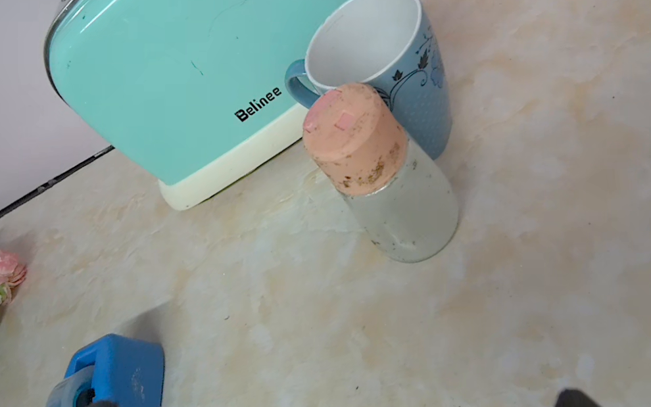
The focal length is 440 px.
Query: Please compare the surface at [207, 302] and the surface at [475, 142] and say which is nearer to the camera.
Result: The surface at [475, 142].
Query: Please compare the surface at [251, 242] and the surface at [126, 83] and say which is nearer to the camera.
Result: The surface at [126, 83].
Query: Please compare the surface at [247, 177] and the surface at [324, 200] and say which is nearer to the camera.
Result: The surface at [324, 200].
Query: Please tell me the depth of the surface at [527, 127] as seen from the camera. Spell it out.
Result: Twelve inches.
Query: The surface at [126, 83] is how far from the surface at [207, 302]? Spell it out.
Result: Seven inches.
